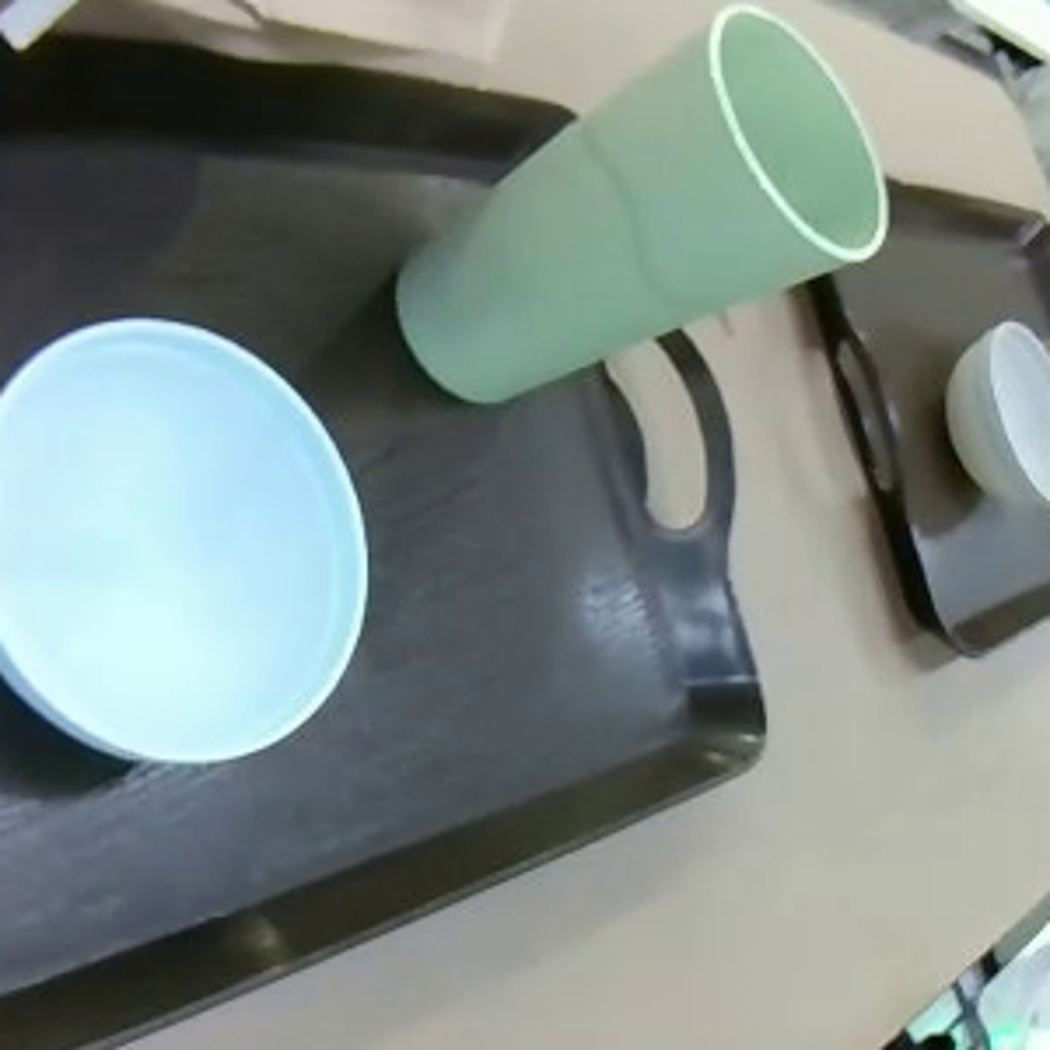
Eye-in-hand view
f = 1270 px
Operator: Were the photo reflected across its vertical midline, where would the tall pale green plastic cup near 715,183 end up, left or right?
Robot: left
Operator: Panning which way, left or right, would carry the bowl near 162,558 out of view before it ever reaches the centre?
Robot: right
